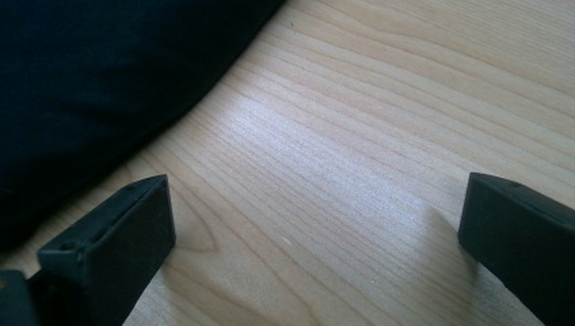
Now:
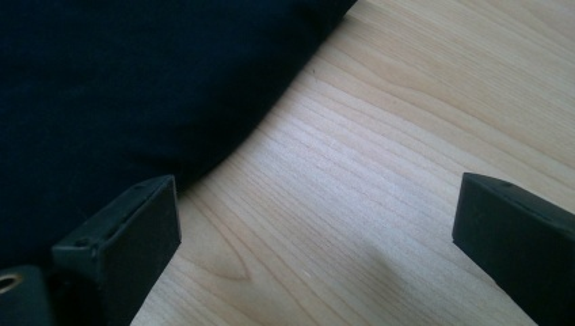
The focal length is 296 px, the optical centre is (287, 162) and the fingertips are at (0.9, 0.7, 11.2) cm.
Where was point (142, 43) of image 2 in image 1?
out of view
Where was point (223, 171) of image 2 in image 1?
[184, 130]
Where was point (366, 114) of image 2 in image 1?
[353, 64]
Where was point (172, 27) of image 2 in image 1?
out of view
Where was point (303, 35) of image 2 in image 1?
out of view
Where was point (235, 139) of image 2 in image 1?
[191, 91]
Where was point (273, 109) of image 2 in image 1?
[241, 62]
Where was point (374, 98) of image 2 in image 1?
[362, 47]
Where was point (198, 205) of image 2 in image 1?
[155, 167]
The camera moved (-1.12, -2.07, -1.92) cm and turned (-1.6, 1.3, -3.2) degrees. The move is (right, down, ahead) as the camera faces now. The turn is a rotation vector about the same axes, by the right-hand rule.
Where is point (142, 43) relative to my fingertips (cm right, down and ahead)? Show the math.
Match in image 1: out of view, so can't triangulate
Estimated depth ≈ 12.0 cm
Right of the camera = (x − centre x) × depth / focal length = (142 − 287) × 12.0 / 296 = -5.9 cm
Down from the camera = (y − centre y) × depth / focal length = (43 − 162) × 12.0 / 296 = -4.8 cm
From the fingertips = (right, down, depth) − fingertips = (-5.9, -4.8, 12.0) − (0.9, 0.7, 11.2) = (-6.8, -5.5, 0.8) cm
If I closed now, would that point be between the fingertips? no
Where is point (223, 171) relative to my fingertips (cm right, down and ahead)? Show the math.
Match in image 1: (184, 130)
Lens distortion: small
Without the rotation = (184, 130) rotated by (1.6, -1.3, 3.2) degrees = (178, 115)
Shift in y = 115 − 171 = -56 px
Pixels from centre = 115 − 162 = -47 px
Depth = (focal length × move down − pixels from centre × move ahead) / shift = (296 × (-2.07) − (-47) × (-1.92)) / (-56) = (-612.72 − 90.24) / (-56) = -702.96 / (-56) = 12.6 cm
Right of the camera = (x − centre x) × depth / focal length = (223 − 287) × 12.6 / 296 = -2.7 cm
Down from the camera = (y − centre y) × depth / focal length = (171 − 162) × 12.6 / 296 = 0.4 cm
From the fingertips = (right, down, depth) − fingertips = (-2.7, 0.4, 12.6) − (0.9, 0.7, 11.2) = (-3.6, -0.3, 1.4) cm
If I closed now, would that point be between the fingertips? maybe
